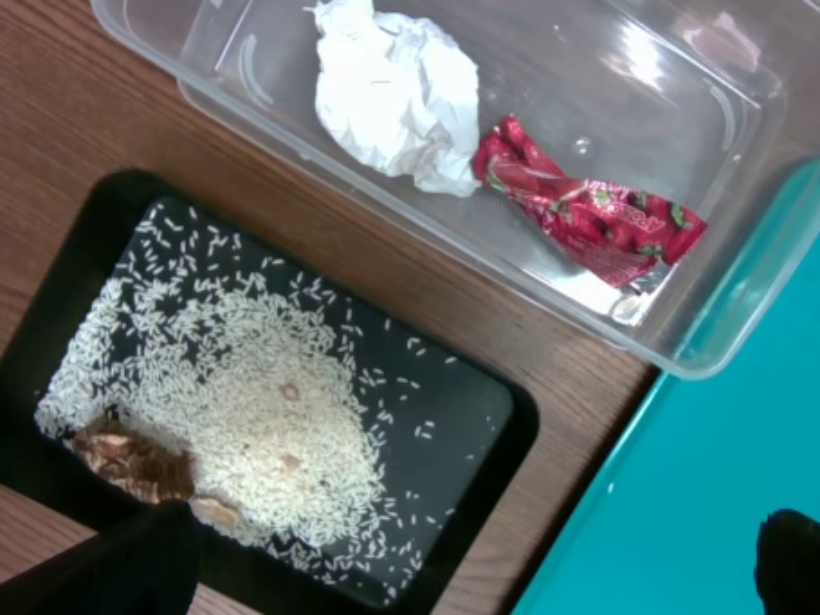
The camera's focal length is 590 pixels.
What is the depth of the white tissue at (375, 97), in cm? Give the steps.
Real span ≈ 8.4 cm
Edge pixels: (316, 99), (476, 96)
Span in pixels = √((476 - 316)² + (99 - 96)²) = 160 px
Depth = focal length · real span / span in pixels = 590 · 8.4 / 160 = 31.0 cm
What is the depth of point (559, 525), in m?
0.376
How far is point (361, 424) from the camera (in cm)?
35.7
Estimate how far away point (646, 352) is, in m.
0.282
